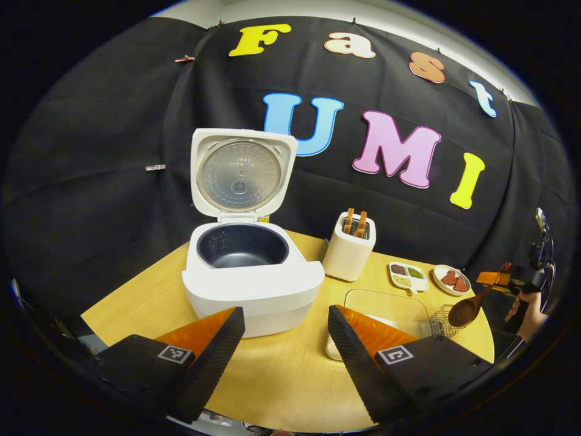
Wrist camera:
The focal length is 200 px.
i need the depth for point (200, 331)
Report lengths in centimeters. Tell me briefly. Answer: The distance between the lens and point (200, 331) is 9.4 cm.
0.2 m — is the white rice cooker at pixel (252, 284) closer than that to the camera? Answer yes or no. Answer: no
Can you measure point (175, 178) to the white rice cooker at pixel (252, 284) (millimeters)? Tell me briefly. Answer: As the crow flies, point (175, 178) to the white rice cooker at pixel (252, 284) is 852 mm.
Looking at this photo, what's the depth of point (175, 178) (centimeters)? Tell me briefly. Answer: Point (175, 178) lies at roughly 83.5 cm from the camera.
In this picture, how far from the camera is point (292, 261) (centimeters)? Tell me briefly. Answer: From the viewpoint of this photo, point (292, 261) is 38.5 cm away.
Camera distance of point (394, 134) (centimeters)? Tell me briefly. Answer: Point (394, 134) sits 60.9 cm from the camera.
